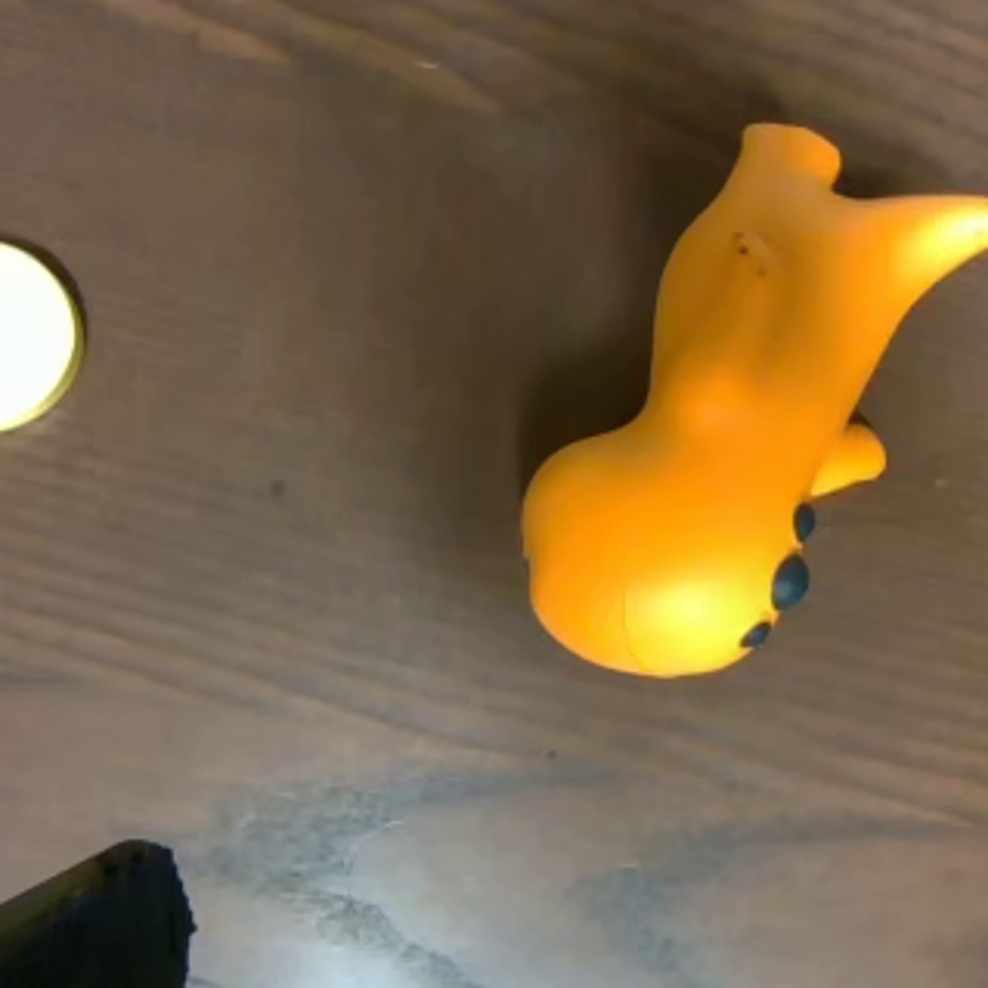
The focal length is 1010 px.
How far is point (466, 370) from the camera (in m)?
0.28
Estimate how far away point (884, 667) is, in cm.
29.2
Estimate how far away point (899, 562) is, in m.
0.29
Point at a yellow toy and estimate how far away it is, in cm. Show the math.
Pixel: (670, 521)
Opposite edges: (593, 660), (873, 203)
Size in pixels = sqrt((873 - 593)^2 + (660 - 203)^2) = 536 px
Real size: about 12.7 cm
Depth = focal length * real size / size in pixels = 1010 * 12.7 / 536 = 23.9 cm
